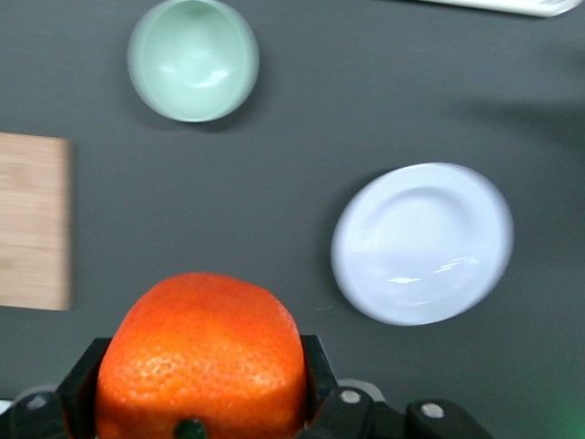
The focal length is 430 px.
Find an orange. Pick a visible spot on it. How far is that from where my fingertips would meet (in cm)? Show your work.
Where the fingertips would meet: pixel (207, 373), depth: about 16.4 cm
Orange: pixel (200, 392), depth: about 11.1 cm
Forward = object depth - fingertip depth = 11.1 - 16.4 = -5.3 cm
Right of the fingertips: about 0.2 cm
Down from the fingertips: about -1.5 cm
Distance = sqrt(forward^2 + right^2 + down^2) = sqrt((-5.3)^2 + 0.2^2 + (-1.5)^2) = 5.5 cm
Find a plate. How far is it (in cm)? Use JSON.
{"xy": [424, 239], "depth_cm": 57.5}
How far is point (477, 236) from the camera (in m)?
0.557
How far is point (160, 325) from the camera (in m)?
0.121
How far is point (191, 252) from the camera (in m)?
0.589
